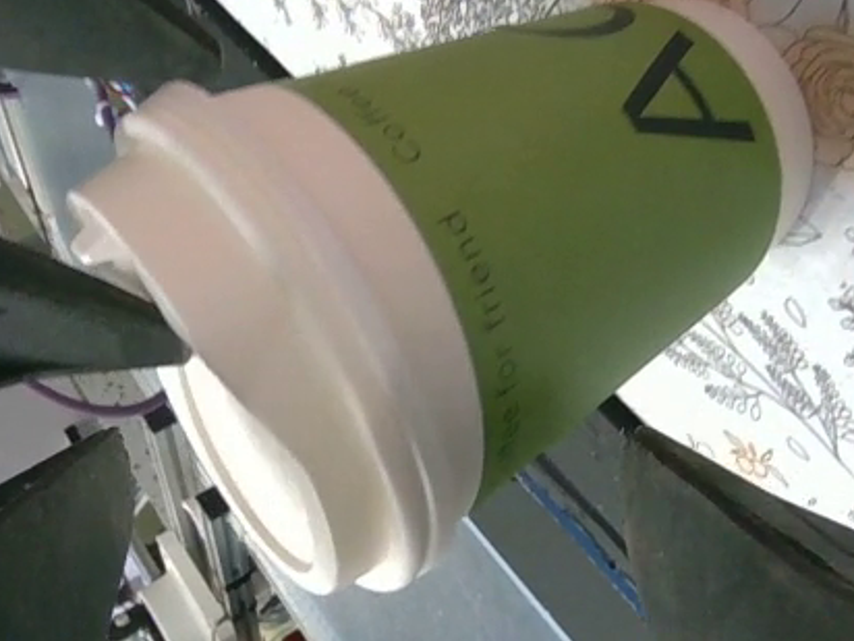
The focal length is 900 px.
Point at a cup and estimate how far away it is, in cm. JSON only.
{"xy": [434, 229], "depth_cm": 12.1}
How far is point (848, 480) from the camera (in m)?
0.201
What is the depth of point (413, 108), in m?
0.129
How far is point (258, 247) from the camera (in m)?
0.114
